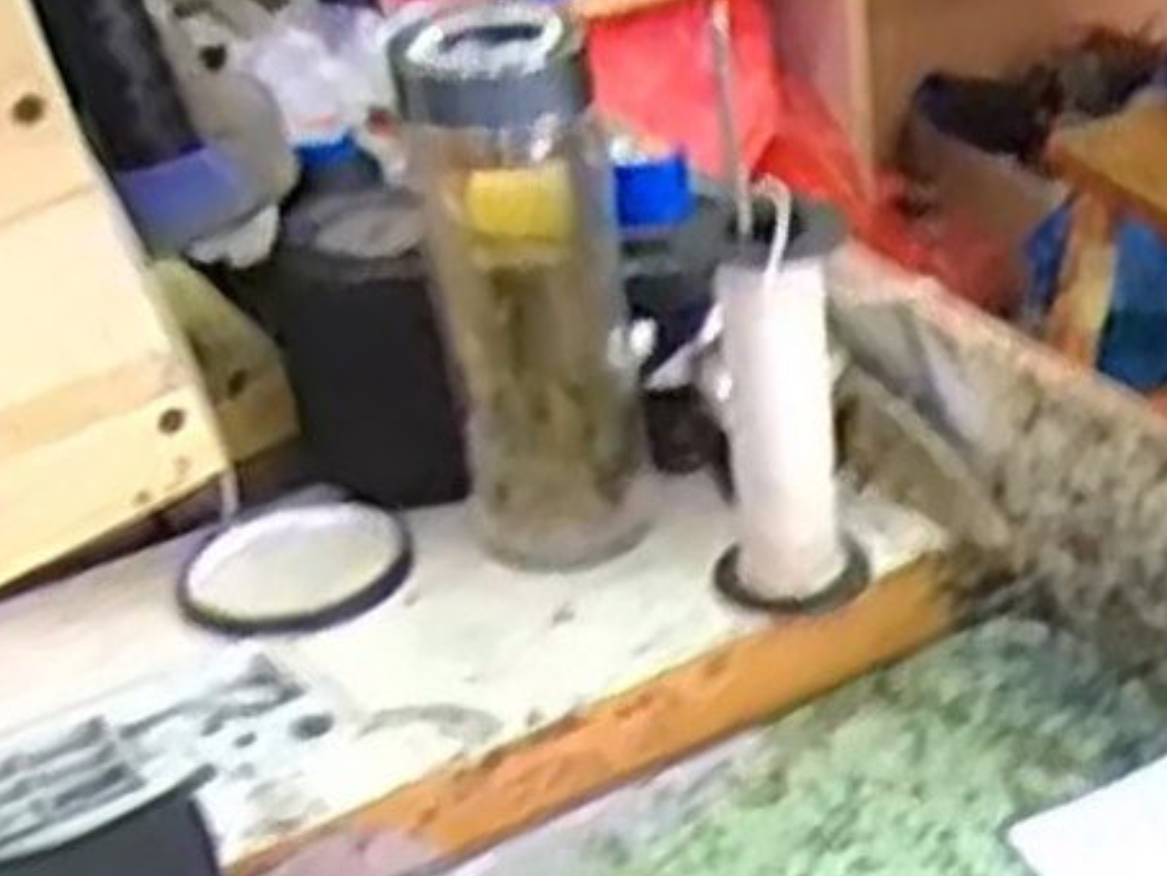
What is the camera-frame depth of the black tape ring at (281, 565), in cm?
81.9
